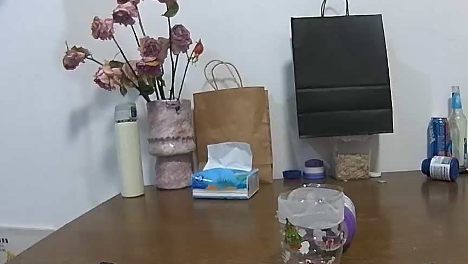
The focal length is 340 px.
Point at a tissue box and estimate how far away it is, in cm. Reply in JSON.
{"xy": [221, 183], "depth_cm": 72.3}
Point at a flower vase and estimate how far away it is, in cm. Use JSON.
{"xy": [170, 117], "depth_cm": 83.2}
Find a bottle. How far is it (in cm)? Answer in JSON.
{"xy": [457, 120], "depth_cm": 92.2}
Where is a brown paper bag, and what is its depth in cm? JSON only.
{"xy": [225, 115], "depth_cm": 89.8}
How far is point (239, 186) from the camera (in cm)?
71.7
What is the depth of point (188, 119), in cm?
87.2
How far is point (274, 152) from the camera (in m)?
0.974
